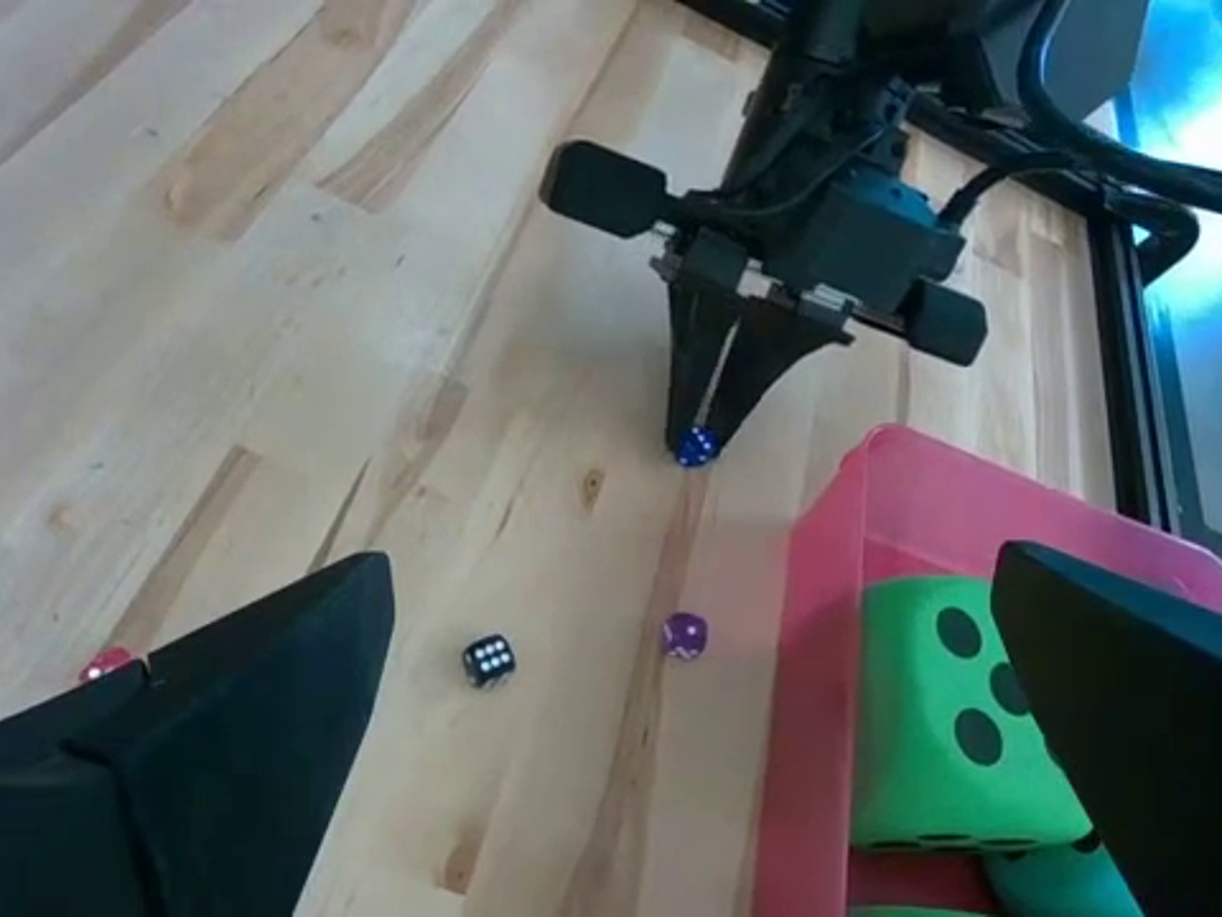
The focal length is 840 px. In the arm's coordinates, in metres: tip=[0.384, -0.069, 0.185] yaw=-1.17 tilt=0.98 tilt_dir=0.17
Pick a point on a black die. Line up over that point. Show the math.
Black die: pixel (490, 653)
Where the gripper would land: (473, 834)
Gap right in the image ≈ -0.002 m
Gap up in the image ≈ 0.054 m
Image right, in the arm's axes = (cos(yaw), sin(yaw)) = (cos(-1.17), sin(-1.17)) = (0.390, -0.921)
Image up, in the arm's axes = (-sin(yaw), cos(yaw)) = (0.921, 0.390)
Move = gap right · image right + gap up · image up = -0.002 · (0.390, -0.921) + 0.054 · (0.921, 0.390) = (0.049, 0.023) m
Goal = tip + move = (0.384, -0.069) + (0.049, 0.023) = (0.433, -0.046) m
Distance to move = √(0.049² + 0.023²) = 0.054 m
Lined up to begin with (within 0.02 m)? 0.054 ≥ 0.02, so no
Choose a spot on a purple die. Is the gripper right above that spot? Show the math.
Purple die: pixel (686, 625)
Where the gripper would land: (473, 834)
Gap right in the image ≈ 0.071 m
Gap up in the image ≈ 0.074 m
Image right, in the arm's axes = (cos(yaw), sin(yaw)) = (cos(-1.17), sin(-1.17)) = (0.390, -0.921)
Image up, in the arm's axes = (-sin(yaw), cos(yaw)) = (0.921, 0.390)
Move = gap right · image right + gap up · image up = 0.071 · (0.390, -0.921) + 0.074 · (0.921, 0.390) = (0.096, -0.037) m
Goal = tip + move = (0.384, -0.069) + (0.096, -0.037) = (0.480, -0.106) m
Distance to move = √(0.096² + (-0.037)²) = 0.103 m
Lined up (within 0.02 m)? 0.103 ≥ 0.02, so no
